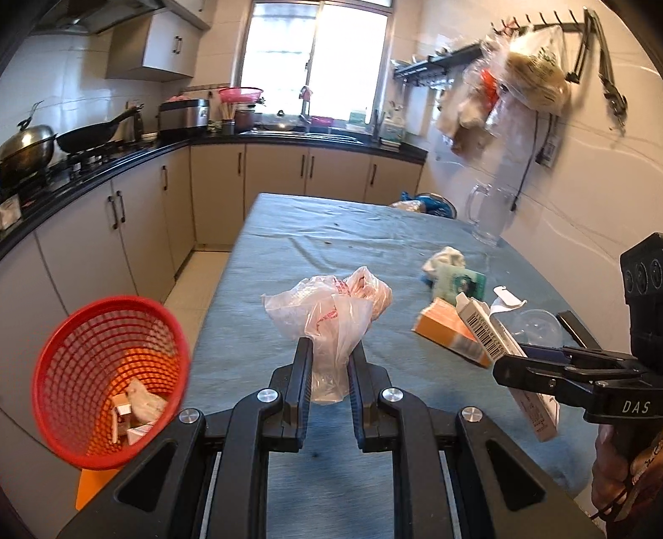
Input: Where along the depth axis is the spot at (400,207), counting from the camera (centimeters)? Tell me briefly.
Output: The spot at (400,207) lies at roughly 104.7 cm from the camera.
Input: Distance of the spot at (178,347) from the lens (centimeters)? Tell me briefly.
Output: Along the camera's viewing axis, the spot at (178,347) is 20.4 cm out.
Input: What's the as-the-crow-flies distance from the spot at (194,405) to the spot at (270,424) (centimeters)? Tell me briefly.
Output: A string stretched from the spot at (194,405) to the spot at (270,424) would measure 14.7 cm.
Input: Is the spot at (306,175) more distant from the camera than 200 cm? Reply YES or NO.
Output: NO
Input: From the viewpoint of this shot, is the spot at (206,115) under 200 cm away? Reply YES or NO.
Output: YES
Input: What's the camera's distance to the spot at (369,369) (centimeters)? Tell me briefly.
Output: The z-distance from the camera to the spot at (369,369) is 9.0 cm.
